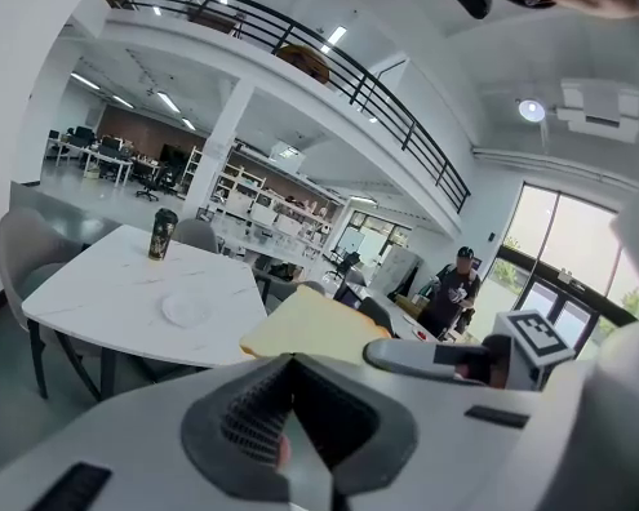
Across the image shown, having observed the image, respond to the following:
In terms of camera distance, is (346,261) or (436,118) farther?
(346,261)

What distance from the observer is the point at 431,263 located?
4.909m

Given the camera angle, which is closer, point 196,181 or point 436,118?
point 196,181

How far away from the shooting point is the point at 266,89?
1986 millimetres

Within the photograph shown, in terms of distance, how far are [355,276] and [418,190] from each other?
2.588 m

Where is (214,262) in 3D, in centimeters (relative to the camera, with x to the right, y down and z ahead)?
(-49.8, 3.4, 84.7)

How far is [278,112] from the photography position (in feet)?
9.431

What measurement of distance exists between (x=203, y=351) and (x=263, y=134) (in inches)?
191.30

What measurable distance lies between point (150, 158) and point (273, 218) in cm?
501.7

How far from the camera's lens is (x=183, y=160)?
4484mm

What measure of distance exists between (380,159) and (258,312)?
320.9cm

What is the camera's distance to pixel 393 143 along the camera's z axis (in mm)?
2962

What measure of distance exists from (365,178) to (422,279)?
293.8 centimetres

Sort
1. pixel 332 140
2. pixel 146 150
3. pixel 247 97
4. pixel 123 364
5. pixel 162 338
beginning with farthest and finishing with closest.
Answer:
pixel 146 150 → pixel 332 140 → pixel 247 97 → pixel 123 364 → pixel 162 338

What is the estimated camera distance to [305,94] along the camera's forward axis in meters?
2.200

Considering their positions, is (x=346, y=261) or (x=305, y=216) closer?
(x=305, y=216)

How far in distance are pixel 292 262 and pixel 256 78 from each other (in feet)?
9.051

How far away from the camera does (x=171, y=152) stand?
422.2 centimetres

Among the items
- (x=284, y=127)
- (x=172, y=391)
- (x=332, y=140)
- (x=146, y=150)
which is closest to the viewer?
(x=172, y=391)

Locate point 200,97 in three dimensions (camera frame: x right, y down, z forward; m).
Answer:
(-2.303, -3.310, 2.880)

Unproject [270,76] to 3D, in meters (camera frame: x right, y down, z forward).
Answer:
(-0.540, -2.312, 1.932)

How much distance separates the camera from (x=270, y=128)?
3.625 meters

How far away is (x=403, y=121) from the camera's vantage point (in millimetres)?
3130
